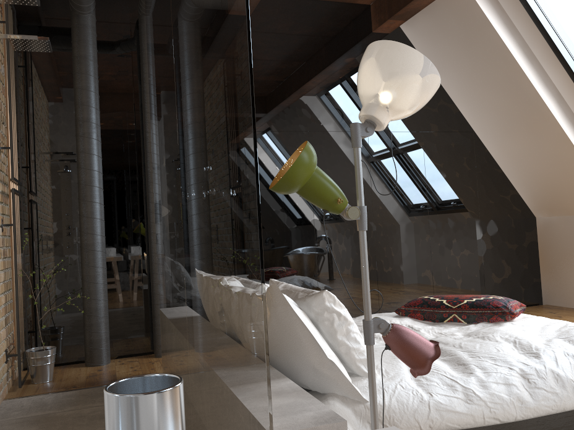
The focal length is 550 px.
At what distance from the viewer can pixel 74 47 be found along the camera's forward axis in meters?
4.61

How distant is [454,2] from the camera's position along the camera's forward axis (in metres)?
5.09

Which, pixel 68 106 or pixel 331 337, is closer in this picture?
pixel 331 337

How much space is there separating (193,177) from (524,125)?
4256 millimetres

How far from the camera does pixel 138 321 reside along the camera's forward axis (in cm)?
489

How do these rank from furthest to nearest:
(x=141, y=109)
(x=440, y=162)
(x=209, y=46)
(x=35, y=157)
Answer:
(x=440, y=162) → (x=141, y=109) → (x=35, y=157) → (x=209, y=46)

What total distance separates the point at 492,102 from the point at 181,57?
159 inches

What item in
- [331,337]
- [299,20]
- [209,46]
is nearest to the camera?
[209,46]

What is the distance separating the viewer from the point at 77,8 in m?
4.49

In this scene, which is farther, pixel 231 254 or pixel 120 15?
pixel 120 15

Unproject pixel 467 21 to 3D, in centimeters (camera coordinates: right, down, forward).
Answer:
(170, -182, 513)

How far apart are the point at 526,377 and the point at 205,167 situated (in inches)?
63.5

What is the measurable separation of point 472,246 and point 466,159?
0.98 m

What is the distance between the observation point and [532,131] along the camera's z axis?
5.47 m

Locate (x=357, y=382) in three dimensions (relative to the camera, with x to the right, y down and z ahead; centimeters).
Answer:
(28, 66, 216)

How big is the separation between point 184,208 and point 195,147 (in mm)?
483

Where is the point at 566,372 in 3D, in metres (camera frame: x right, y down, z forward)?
(1.22, 0.69, 2.39)

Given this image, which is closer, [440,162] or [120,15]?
[120,15]

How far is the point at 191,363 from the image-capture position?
105 inches

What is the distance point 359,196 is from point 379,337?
1643 millimetres

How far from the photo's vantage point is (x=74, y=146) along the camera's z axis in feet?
15.7

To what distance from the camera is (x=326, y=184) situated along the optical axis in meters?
1.60

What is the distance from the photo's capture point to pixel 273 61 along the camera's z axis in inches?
213
